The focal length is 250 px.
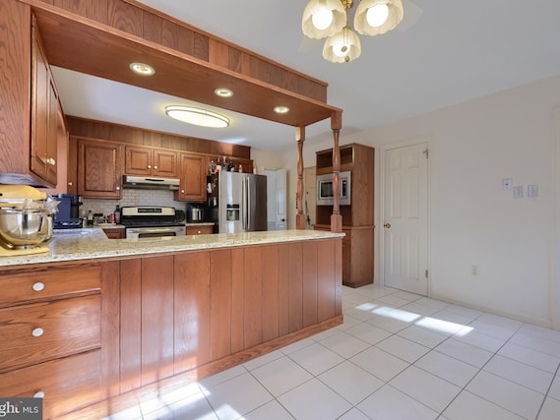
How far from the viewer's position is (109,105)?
328 cm

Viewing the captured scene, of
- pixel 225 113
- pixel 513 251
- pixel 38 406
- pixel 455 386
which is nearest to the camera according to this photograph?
pixel 38 406

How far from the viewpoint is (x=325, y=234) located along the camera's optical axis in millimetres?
2385

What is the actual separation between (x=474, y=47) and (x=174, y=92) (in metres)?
2.46

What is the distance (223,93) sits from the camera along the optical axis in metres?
2.19

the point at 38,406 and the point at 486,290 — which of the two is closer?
the point at 38,406

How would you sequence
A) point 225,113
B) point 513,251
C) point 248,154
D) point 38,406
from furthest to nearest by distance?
point 248,154, point 225,113, point 513,251, point 38,406

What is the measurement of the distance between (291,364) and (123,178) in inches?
146

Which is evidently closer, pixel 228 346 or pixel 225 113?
pixel 228 346

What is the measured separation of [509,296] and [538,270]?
39 centimetres

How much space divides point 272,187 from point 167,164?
2.10 meters

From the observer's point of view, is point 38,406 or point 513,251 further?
point 513,251

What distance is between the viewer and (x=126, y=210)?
408 cm

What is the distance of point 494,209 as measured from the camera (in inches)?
106

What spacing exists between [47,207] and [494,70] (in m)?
3.61

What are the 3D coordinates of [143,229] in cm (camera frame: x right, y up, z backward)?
(-209, -30, -397)

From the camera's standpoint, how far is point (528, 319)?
246 cm

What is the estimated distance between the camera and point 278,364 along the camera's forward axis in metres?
1.86

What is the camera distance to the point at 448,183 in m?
3.07

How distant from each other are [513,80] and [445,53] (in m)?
1.03

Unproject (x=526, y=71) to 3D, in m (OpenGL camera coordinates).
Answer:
(2.27, 1.28, -2.25)

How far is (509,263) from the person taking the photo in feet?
8.52

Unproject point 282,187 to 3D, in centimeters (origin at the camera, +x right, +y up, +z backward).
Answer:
(7, 50, -561)
